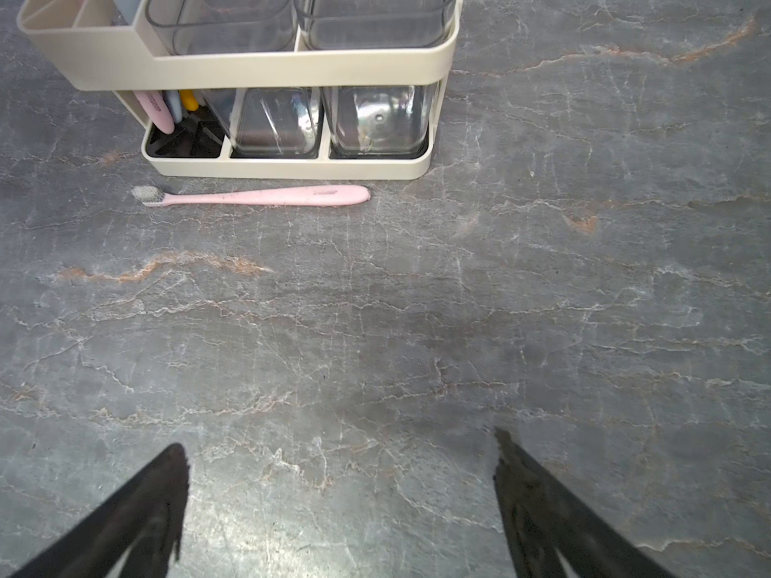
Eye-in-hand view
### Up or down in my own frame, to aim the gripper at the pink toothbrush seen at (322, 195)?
up

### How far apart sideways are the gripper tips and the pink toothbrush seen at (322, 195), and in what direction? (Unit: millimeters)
14 mm left

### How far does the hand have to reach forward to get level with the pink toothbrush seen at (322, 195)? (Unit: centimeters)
17.9 cm

